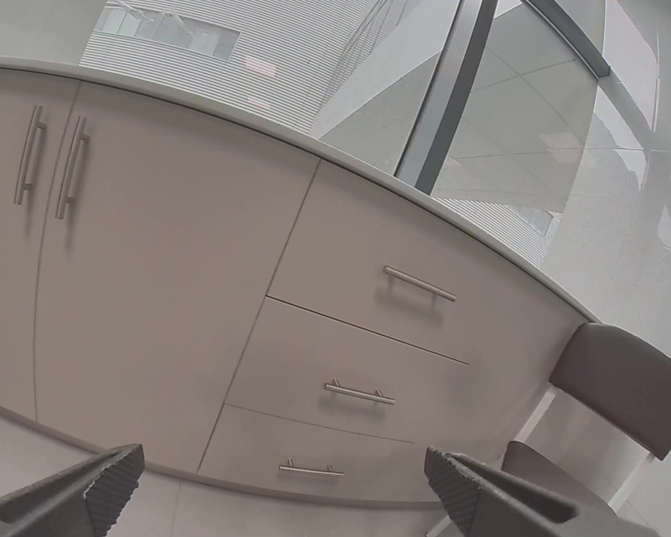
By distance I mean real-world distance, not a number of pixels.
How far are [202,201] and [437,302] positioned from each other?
0.423 m

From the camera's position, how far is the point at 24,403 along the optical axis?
370 mm

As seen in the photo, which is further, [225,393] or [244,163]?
[225,393]

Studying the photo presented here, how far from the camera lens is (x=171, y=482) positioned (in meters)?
0.549

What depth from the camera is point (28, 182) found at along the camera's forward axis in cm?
30.5

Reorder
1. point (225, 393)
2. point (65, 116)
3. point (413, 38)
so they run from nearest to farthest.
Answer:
point (65, 116)
point (225, 393)
point (413, 38)

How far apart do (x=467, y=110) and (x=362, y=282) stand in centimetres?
87.8

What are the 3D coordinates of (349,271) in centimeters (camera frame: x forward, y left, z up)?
(47.8, -2.3, -0.5)

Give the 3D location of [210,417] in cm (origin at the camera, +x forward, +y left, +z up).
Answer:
(48.4, 22.6, -27.6)

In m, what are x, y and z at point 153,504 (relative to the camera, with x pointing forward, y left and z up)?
(0.467, 0.389, -0.526)

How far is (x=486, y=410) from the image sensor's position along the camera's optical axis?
668mm

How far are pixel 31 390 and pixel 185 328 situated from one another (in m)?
0.382

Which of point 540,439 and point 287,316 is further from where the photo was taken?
point 540,439

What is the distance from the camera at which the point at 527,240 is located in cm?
120.2

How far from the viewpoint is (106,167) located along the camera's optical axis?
1.122 ft

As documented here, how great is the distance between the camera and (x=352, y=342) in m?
0.514

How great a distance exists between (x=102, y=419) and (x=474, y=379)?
0.780 metres

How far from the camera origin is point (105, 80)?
1.015ft

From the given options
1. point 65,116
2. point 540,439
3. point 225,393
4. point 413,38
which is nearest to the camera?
point 65,116

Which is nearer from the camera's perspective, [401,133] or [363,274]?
[363,274]

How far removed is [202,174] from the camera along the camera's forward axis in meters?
0.385

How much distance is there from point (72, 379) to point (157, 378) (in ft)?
0.576

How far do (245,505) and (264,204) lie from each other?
28.10 inches
